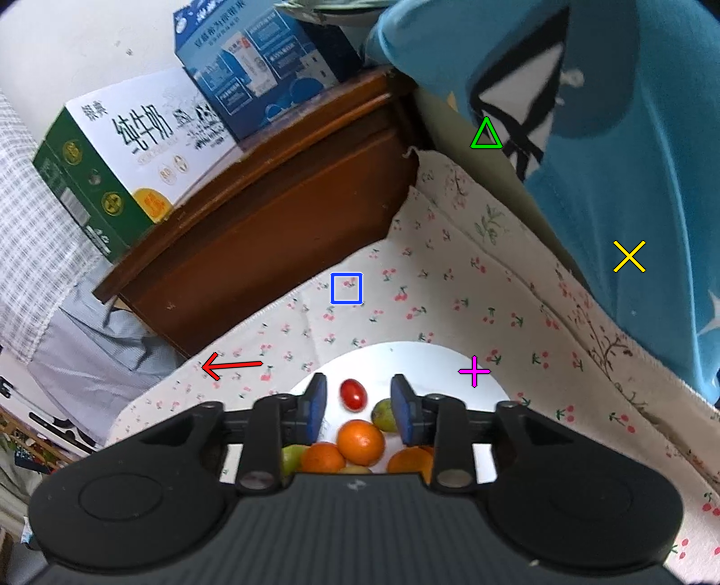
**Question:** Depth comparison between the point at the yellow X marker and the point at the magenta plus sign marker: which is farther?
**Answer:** point at the magenta plus sign marker

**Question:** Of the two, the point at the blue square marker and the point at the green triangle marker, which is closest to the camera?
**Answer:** point at the green triangle marker

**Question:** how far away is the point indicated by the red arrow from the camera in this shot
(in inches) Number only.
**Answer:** 15.1

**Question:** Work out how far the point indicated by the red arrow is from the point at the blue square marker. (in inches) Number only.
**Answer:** 8.2

